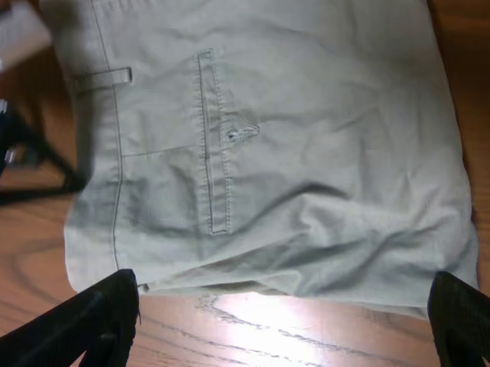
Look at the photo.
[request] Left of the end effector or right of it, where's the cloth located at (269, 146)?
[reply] left
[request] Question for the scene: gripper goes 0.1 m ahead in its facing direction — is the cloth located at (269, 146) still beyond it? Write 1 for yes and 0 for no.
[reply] 1
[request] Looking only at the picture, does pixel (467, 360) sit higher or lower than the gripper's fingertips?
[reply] lower
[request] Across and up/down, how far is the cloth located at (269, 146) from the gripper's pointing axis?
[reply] left: 0.011 m, down: 0.023 m
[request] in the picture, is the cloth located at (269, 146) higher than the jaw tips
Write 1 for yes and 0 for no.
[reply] 1
